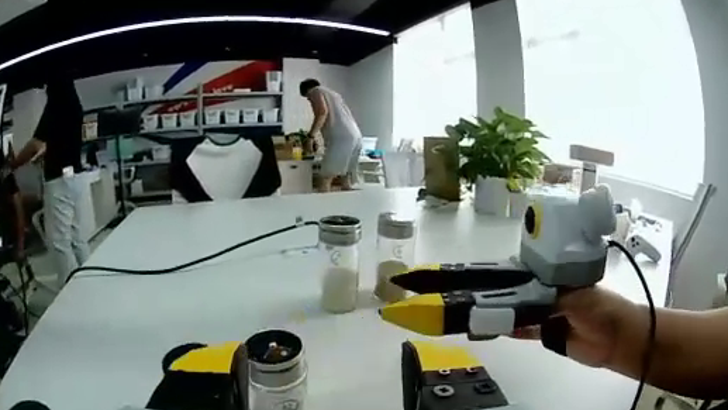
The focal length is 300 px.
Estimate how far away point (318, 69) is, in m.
5.125
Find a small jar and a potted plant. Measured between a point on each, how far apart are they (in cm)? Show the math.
Small jar: pixel (394, 227), depth ≈ 38.0 cm
Potted plant: pixel (501, 159), depth ≈ 82.5 cm
Difference across the image ≈ 51.1 cm
Depth difference = 82.5 - 38.0 = 44.5 cm
Straight-line distance = √(difference across the image² + depth difference²) = √(51.1² + 44.5²) = 67.8 cm
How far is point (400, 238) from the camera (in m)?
0.382
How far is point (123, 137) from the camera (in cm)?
298.9
